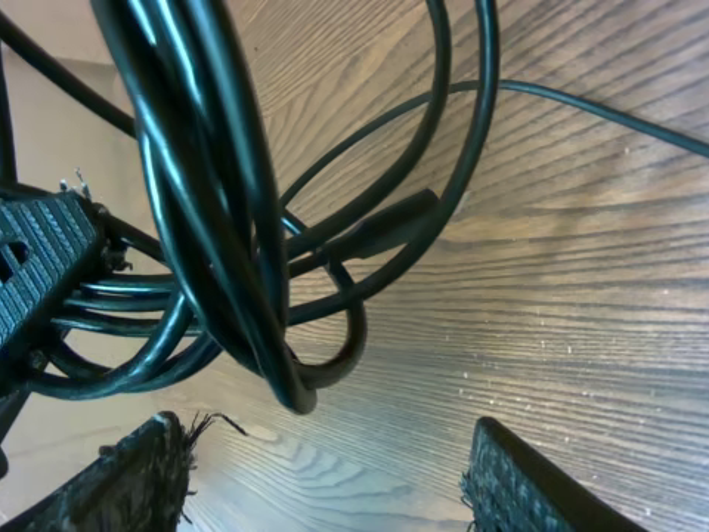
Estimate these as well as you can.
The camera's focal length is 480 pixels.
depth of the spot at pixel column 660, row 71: 17.8 centimetres
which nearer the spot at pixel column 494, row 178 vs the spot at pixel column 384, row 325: the spot at pixel column 494, row 178
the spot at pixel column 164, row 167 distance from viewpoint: 6.8 centimetres
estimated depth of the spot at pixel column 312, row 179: 36.3 centimetres
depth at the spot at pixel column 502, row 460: 7.8 centimetres
